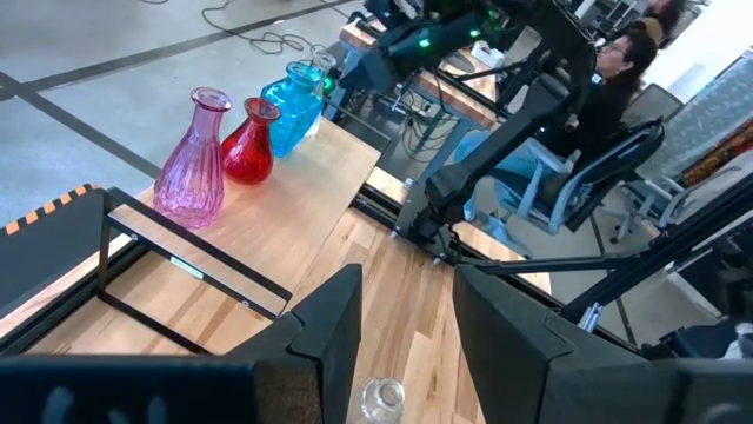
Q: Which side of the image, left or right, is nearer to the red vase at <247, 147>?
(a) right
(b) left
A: b
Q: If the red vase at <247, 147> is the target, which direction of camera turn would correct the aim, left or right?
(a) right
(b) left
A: b
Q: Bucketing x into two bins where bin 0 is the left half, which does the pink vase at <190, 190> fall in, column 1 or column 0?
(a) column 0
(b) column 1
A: a
